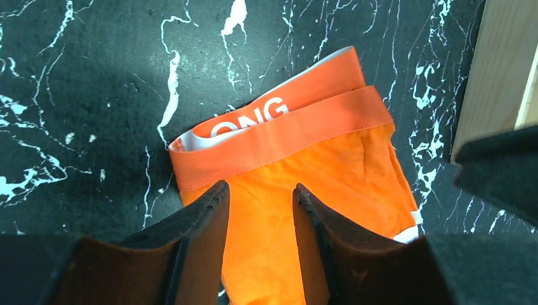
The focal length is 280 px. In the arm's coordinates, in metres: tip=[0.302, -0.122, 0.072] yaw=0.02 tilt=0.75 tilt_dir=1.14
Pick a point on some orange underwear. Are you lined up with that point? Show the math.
Orange underwear: pixel (307, 136)
Going straight down, the gripper lands at: (236, 167)
Error right in the picture ≈ 0.054 m
Error up in the picture ≈ 0.018 m
Picture right, in the arm's axes = (cos(yaw), sin(yaw)) = (cos(0.02), sin(0.02)) = (1.000, 0.020)
Picture up, in the arm's axes = (-sin(yaw), cos(yaw)) = (-0.020, 1.000)
Move = error right * picture right + error up * picture up = 0.054 * (1.000, 0.020) + 0.018 * (-0.020, 1.000) = (0.054, 0.019) m
New position = tip + move = (0.302, -0.122) + (0.054, 0.019) = (0.356, -0.103) m
Length of the move = sqrt(0.054^2 + 0.019^2) = 0.057 m
Lined up (within 0.02 m)? 0.057 >= 0.02, so no
